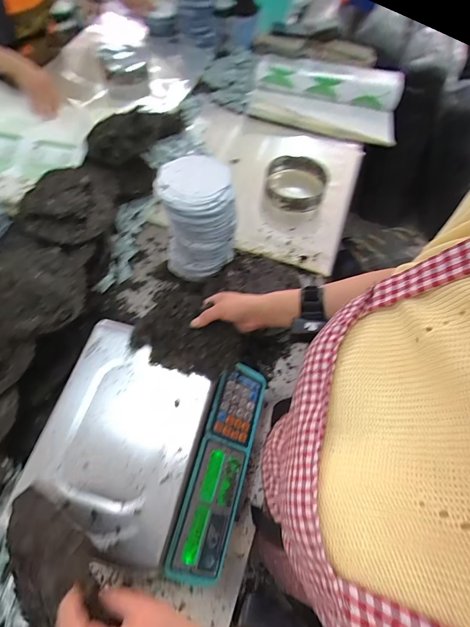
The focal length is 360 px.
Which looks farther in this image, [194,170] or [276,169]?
[276,169]

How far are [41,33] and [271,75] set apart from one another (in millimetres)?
788

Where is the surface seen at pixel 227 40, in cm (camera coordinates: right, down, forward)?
(-3.1, -105.3, 138.4)

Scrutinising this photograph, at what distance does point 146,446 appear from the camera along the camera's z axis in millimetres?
536

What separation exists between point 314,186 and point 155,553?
971 mm

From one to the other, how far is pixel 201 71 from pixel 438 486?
4.882 feet

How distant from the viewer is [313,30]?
4.623ft

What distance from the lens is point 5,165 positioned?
103.5 centimetres

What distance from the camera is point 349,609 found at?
0.212 m

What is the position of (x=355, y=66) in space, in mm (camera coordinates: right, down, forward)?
(435, -893, 1295)

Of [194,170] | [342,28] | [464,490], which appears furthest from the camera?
[342,28]

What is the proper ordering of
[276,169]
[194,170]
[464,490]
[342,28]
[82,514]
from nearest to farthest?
1. [464,490]
2. [82,514]
3. [194,170]
4. [276,169]
5. [342,28]

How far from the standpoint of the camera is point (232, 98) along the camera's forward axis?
4.079ft

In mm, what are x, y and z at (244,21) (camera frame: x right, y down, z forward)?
(38, -1111, 1364)

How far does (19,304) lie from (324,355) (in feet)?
1.924

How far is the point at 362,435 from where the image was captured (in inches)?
10.01

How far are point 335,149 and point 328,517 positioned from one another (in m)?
1.140

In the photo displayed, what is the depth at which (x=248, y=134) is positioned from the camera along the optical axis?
1.117 meters

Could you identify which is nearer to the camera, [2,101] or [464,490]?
[464,490]

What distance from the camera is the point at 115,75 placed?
4.301 feet

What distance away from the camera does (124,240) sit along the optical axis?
0.905 m

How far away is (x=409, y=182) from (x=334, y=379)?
5.229ft

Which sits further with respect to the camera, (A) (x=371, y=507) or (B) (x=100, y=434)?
(B) (x=100, y=434)
